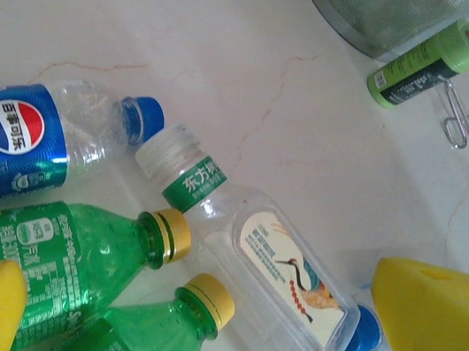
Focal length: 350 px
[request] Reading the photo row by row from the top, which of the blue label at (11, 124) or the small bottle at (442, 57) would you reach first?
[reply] The small bottle
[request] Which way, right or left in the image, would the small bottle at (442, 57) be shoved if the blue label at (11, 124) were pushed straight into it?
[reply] Right
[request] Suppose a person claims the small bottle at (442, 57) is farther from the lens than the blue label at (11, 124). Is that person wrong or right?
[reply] Right
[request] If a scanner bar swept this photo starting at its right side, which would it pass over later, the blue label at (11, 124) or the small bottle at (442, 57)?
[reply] The blue label
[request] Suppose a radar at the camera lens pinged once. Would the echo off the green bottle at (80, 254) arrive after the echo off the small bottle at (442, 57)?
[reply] No
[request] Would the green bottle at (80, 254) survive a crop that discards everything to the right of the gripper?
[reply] Yes
